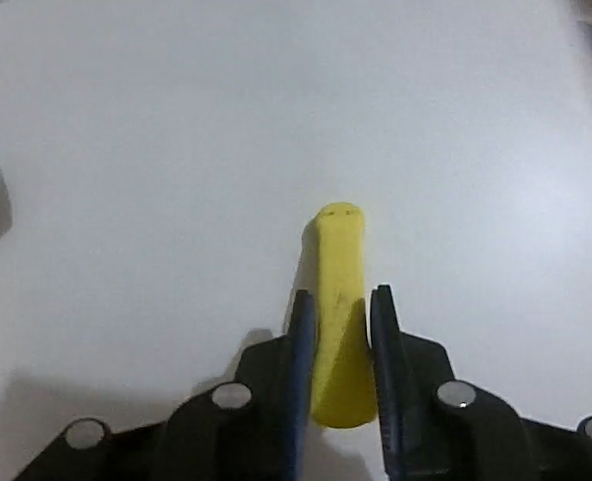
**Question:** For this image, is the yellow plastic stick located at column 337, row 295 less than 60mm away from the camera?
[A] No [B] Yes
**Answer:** [A]

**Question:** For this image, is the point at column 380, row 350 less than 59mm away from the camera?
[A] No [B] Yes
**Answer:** [A]

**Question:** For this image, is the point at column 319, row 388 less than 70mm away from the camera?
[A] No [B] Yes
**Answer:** [A]

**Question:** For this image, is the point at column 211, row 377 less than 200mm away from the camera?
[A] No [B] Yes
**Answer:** [B]

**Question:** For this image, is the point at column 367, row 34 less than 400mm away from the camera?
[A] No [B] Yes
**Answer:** [B]

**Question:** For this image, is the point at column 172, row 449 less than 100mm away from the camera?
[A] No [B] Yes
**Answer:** [B]

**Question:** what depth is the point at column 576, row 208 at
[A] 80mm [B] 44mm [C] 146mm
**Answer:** [C]

